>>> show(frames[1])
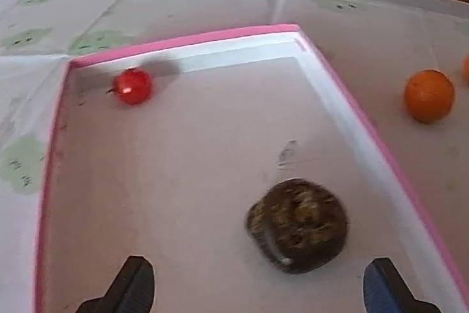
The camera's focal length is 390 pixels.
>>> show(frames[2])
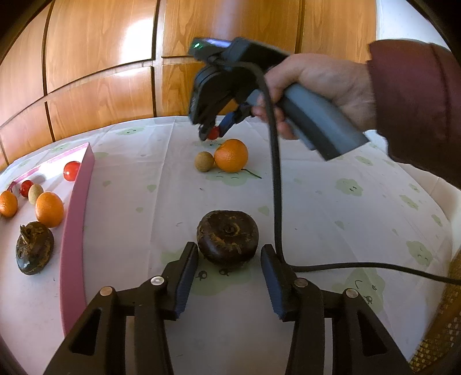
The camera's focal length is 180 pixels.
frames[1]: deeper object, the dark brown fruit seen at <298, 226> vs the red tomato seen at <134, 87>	the red tomato
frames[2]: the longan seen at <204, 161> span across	24 mm
